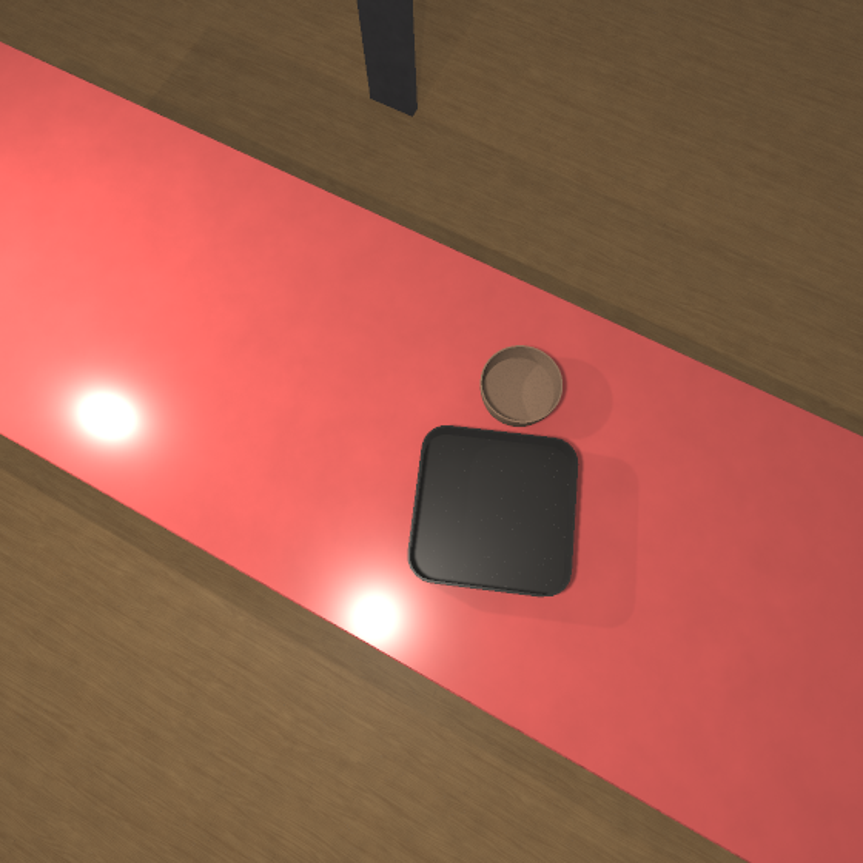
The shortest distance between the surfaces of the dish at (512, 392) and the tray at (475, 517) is 1.5 centimetres.
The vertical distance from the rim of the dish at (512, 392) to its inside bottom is 3.0 centimetres.
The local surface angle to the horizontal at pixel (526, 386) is 0 degrees.
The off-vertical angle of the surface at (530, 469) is 90 degrees.
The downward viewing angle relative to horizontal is 74 degrees.
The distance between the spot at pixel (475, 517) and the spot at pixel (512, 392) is 17.5 centimetres.
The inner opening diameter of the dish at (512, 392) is 10.2 centimetres.
